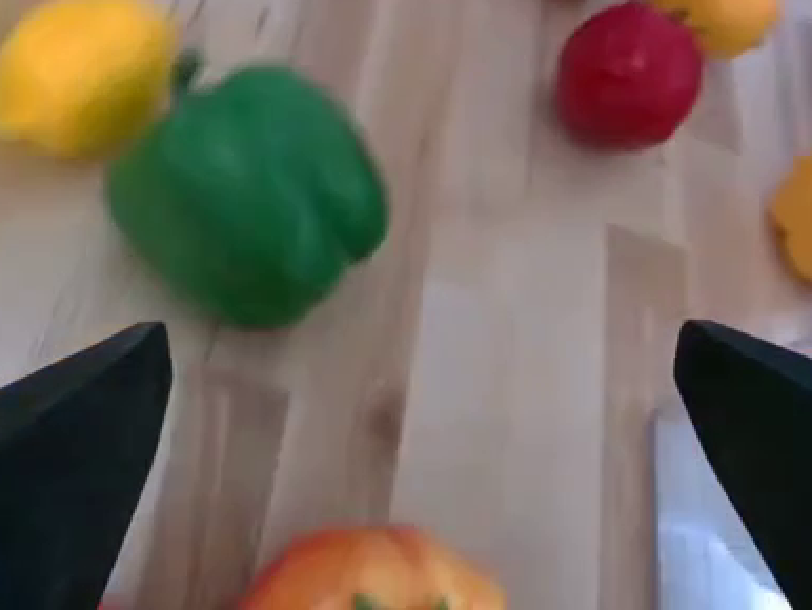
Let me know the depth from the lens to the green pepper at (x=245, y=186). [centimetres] Looks like 19.2 centimetres.
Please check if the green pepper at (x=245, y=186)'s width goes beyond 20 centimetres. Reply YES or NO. NO
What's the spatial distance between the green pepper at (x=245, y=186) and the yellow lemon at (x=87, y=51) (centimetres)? I get 7.8 centimetres.
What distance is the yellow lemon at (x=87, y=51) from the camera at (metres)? Depth: 0.220 metres.
